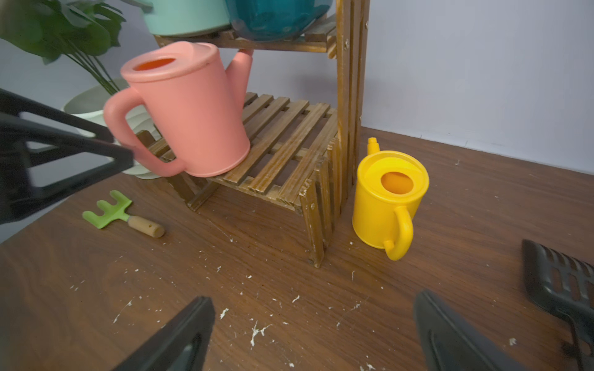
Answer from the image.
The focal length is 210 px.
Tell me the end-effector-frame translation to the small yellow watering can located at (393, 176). Right: 4.7 in, down: 1.2 in, forward: 8.1 in.
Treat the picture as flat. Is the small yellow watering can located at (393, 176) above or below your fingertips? Above.
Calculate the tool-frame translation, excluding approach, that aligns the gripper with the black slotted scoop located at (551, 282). Right: 11.8 in, down: 4.9 in.
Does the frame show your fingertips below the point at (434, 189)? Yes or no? Yes.
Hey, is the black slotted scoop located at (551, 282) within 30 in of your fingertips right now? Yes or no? Yes.
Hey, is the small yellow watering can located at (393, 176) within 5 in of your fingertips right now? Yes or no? No.
